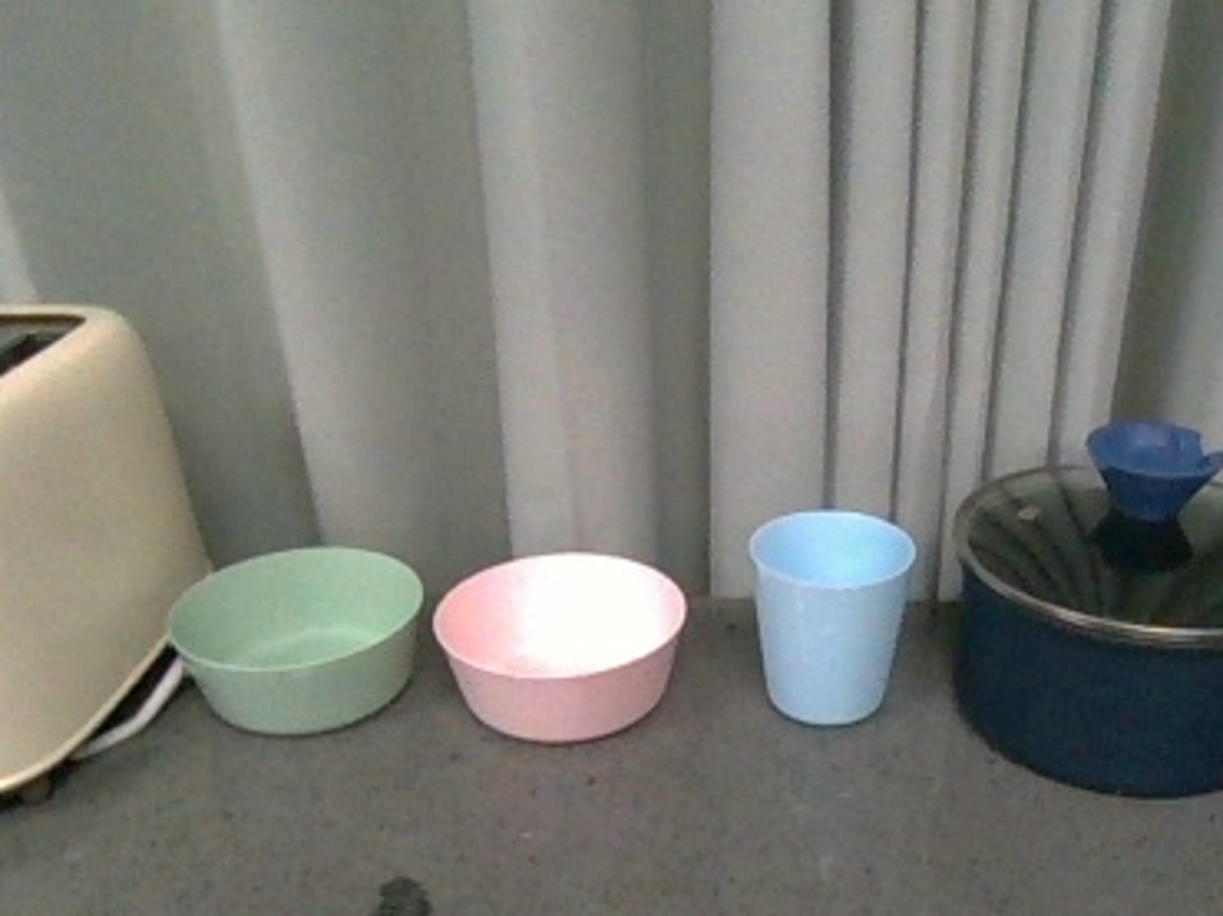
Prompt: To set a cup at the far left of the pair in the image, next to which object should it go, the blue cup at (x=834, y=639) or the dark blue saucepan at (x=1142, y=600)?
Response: the blue cup

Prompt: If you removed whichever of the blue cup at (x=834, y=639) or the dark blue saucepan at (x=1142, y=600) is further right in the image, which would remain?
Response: the blue cup

